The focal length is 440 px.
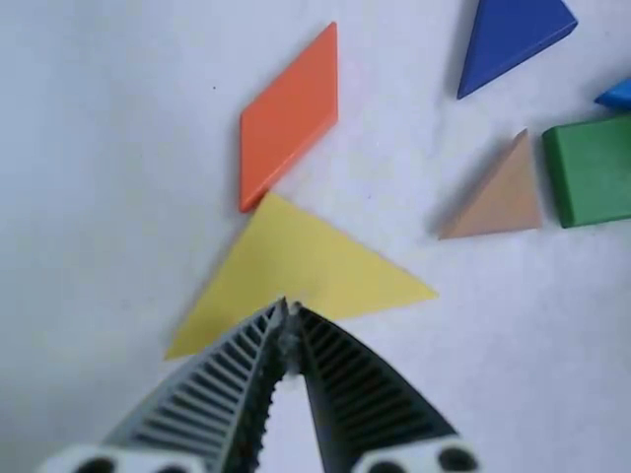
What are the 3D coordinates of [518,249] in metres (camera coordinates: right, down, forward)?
(0.069, 0.004, 0.153)

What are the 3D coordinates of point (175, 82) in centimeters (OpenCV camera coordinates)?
(-5.2, -5.8, 16.4)

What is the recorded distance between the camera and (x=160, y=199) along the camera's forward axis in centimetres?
16.2

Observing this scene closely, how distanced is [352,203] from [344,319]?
41mm

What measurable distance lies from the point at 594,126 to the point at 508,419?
100mm

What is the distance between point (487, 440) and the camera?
15.0cm

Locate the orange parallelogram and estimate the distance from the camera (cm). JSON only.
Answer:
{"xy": [292, 112], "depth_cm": 15.2}

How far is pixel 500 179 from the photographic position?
0.148m

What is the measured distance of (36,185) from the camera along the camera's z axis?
16.5 centimetres

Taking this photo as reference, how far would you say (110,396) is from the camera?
0.158 metres

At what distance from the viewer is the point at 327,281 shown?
147 millimetres

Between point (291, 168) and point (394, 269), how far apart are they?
0.051 m

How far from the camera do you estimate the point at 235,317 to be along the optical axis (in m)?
0.148

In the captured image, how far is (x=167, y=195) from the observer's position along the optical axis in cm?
16.2

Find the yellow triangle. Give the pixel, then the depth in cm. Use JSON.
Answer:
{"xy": [296, 275], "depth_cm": 14.7}

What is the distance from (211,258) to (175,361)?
38 millimetres
